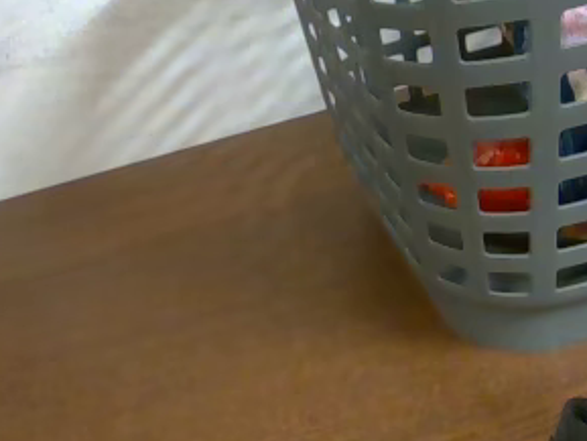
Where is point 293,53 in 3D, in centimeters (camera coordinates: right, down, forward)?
(-0.2, -14.9, 59.1)

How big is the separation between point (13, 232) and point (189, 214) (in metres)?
0.162

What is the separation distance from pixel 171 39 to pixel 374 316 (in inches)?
12.54

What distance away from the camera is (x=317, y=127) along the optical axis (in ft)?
1.955

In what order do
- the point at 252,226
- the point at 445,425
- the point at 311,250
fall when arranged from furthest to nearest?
the point at 252,226 → the point at 311,250 → the point at 445,425

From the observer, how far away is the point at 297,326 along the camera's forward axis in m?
0.381

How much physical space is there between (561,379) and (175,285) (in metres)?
0.234

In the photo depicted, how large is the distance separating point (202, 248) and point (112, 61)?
0.673 ft

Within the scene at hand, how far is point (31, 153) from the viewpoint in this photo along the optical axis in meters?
0.582

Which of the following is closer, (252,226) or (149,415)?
(149,415)

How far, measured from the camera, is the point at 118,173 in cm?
59.6

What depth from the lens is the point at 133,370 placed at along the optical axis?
373 mm

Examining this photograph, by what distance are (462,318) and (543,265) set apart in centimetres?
6.3

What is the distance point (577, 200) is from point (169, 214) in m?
0.315

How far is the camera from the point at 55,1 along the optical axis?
526 mm

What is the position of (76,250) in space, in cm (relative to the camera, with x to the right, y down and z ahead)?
(-17.0, 2.4, 49.8)

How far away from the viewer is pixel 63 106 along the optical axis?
56.8 cm

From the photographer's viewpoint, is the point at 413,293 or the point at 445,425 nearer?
the point at 445,425

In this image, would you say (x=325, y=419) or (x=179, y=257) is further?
(x=179, y=257)

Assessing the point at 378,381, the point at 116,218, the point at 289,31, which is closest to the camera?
the point at 378,381

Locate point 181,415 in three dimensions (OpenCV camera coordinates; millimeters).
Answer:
(-59, 101, 339)

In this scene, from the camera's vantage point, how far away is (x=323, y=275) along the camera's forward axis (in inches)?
16.32

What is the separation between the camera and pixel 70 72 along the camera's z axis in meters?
0.555
